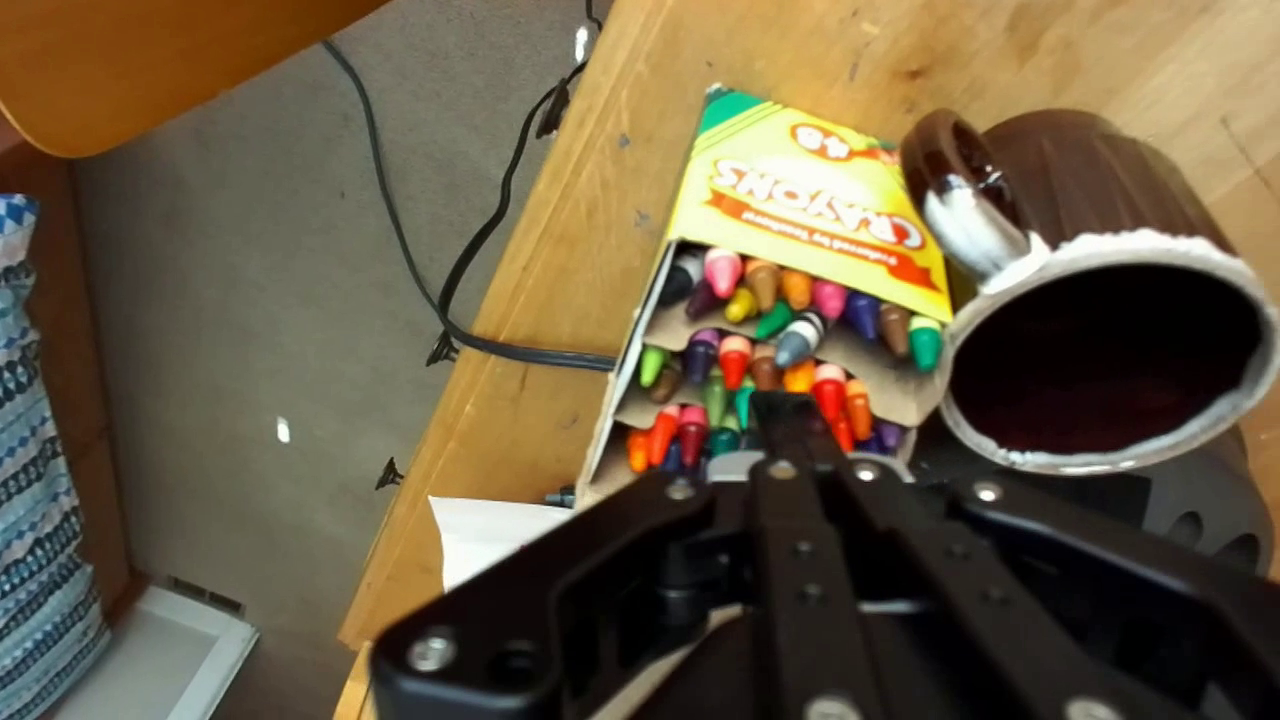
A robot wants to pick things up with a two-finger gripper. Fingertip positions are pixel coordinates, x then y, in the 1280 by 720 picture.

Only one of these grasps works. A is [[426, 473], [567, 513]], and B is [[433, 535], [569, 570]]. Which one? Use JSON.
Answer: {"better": "A", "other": "slips"}

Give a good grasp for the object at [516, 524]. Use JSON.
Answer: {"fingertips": [[430, 483], [548, 523]]}

